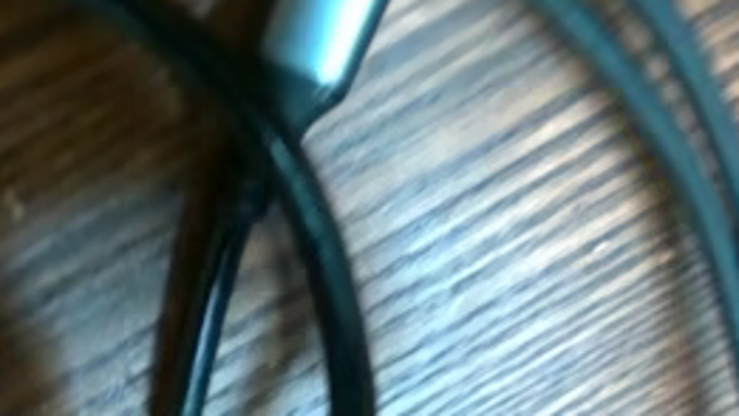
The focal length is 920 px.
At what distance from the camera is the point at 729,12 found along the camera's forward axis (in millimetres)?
109

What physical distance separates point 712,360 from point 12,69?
0.099m

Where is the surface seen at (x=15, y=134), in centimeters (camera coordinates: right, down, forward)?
(-3.4, -0.7, 8.7)

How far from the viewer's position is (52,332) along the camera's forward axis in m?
0.097

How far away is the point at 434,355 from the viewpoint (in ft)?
0.375

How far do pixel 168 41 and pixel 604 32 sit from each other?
47 millimetres

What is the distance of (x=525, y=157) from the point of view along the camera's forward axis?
10.7 cm

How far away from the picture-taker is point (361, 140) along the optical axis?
0.100 meters

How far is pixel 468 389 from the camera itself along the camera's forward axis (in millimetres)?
118

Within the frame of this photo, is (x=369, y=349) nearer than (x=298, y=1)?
No

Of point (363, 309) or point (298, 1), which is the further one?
point (363, 309)

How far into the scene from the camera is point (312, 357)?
10.9 centimetres

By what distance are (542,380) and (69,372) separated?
6.0 centimetres

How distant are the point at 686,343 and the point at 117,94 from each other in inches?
3.28

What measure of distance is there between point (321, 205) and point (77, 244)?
0.084 ft

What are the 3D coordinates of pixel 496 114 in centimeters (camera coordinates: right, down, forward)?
(1.4, -1.0, 10.4)

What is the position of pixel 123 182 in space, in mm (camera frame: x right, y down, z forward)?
(-25, -3, 93)

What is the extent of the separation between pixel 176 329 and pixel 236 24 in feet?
0.113

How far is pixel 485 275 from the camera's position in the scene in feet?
0.368

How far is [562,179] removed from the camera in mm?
110
